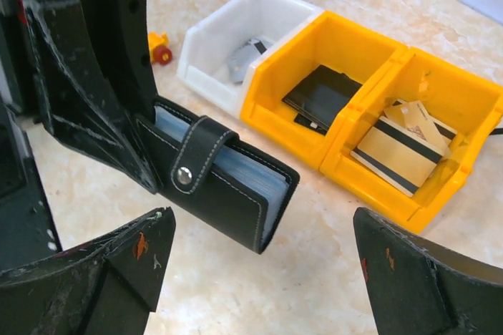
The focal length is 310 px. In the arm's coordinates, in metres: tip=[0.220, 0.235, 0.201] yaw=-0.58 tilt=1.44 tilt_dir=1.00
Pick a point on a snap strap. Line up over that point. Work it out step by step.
Snap strap: at (209, 134)
Going straight down, the gripper lands at: (264, 250)
Gap right in the image ≈ -0.028 m
Gap up in the image ≈ 0.043 m
Image right, in the arm's axes = (cos(yaw), sin(yaw)) = (cos(-0.58), sin(-0.58)) = (0.836, -0.548)
Image up, in the arm's axes = (-sin(yaw), cos(yaw)) = (0.548, 0.836)
Move = gap right · image right + gap up · image up = -0.028 · (0.836, -0.548) + 0.043 · (0.548, 0.836) = (0.000, 0.051) m
Goal = tip + move = (0.220, 0.235) + (0.000, 0.051) = (0.220, 0.286) m
Length of the move = √(0.000² + 0.051²) = 0.051 m
Lined up before moving (within 0.02 m)? 0.051 ≥ 0.02, so no
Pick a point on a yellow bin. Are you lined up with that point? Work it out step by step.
Yellow bin: at (466, 100)
Going straight down, the gripper lands at: (264, 250)
Gap right in the image ≈ 0.225 m
Gap up in the image ≈ 0.199 m
Image right, in the arm's axes = (cos(yaw), sin(yaw)) = (cos(-0.58), sin(-0.58)) = (0.836, -0.548)
Image up, in the arm's axes = (-sin(yaw), cos(yaw)) = (0.548, 0.836)
Move = gap right · image right + gap up · image up = 0.225 · (0.836, -0.548) + 0.199 · (0.548, 0.836) = (0.297, 0.043) m
Goal = tip + move = (0.220, 0.235) + (0.297, 0.043) = (0.517, 0.278) m
Length of the move = √(0.297² + 0.043²) = 0.300 m
Lined up (within 0.02 m)? 0.300 ≥ 0.02, so no
